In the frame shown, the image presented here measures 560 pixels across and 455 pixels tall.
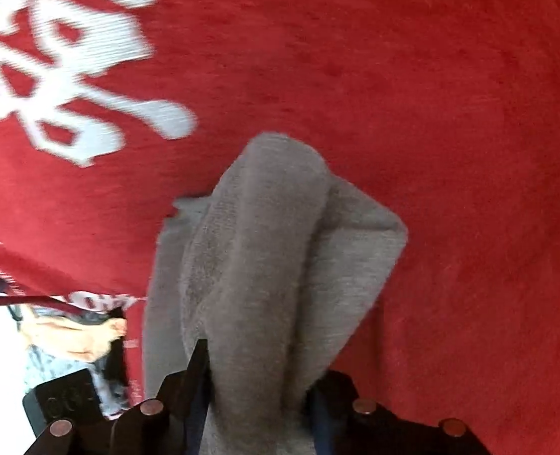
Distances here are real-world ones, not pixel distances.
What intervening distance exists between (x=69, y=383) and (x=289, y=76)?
21.9cm

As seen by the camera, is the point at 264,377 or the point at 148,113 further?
the point at 148,113

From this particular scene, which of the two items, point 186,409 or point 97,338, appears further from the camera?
point 97,338

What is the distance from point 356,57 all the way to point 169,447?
150mm

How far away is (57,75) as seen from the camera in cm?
9.9

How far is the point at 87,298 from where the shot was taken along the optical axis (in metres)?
0.69

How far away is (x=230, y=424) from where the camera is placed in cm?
8.6

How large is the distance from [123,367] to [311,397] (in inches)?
42.66

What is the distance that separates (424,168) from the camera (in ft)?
0.48

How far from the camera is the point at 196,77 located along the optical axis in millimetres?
117

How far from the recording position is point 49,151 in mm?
152

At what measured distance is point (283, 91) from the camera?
0.13 m

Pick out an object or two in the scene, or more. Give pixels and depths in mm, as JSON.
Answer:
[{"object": "red cloth", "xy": [464, 129], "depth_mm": 127}, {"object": "grey garment", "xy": [278, 250], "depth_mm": 99}]

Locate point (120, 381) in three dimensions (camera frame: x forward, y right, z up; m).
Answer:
(0.905, -0.575, -0.544)

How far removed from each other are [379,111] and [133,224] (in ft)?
0.73

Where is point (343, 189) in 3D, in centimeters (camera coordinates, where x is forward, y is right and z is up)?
(11.0, 2.3, 1.4)

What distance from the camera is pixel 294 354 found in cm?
9.5

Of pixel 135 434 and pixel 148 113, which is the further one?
pixel 148 113
